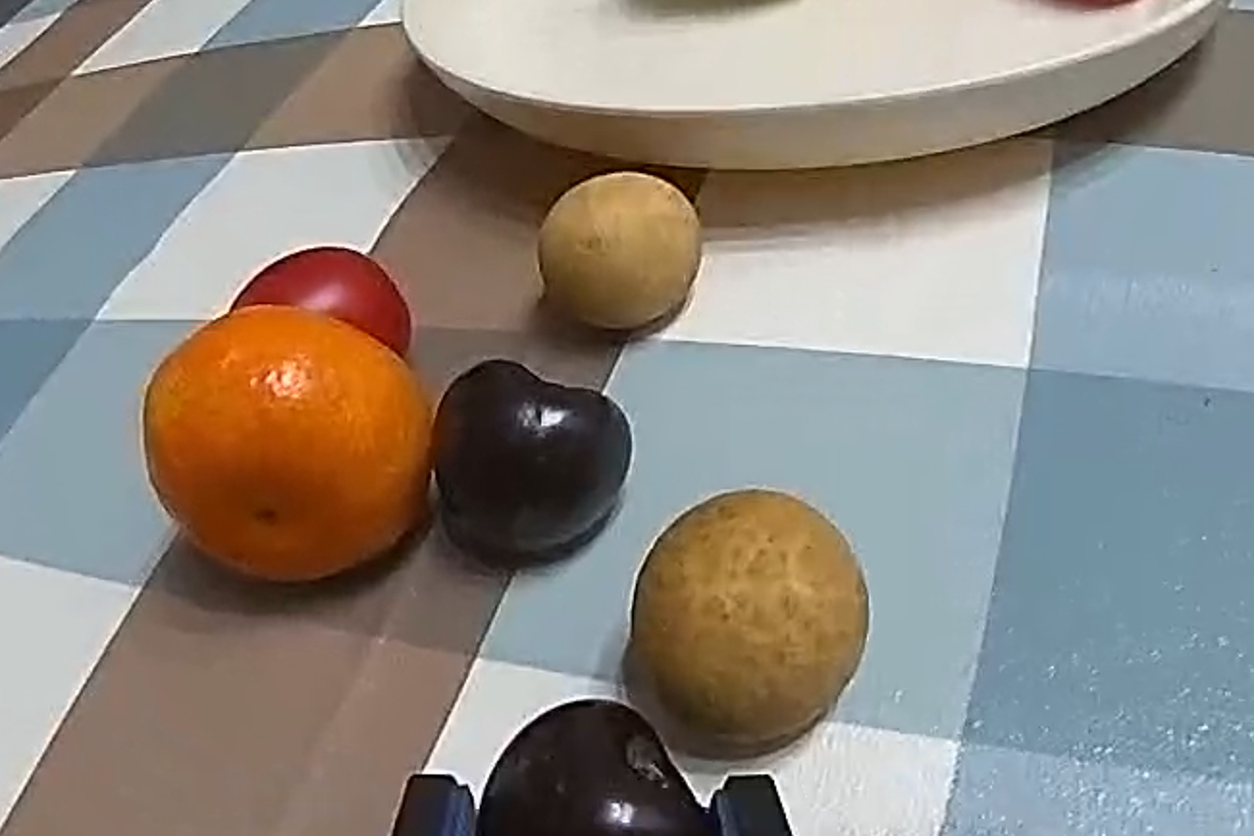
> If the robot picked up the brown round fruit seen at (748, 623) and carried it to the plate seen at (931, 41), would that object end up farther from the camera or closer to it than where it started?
farther
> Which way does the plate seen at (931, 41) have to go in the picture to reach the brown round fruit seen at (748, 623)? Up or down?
down
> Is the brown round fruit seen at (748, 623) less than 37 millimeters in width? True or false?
true
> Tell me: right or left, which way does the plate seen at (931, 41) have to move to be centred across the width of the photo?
left
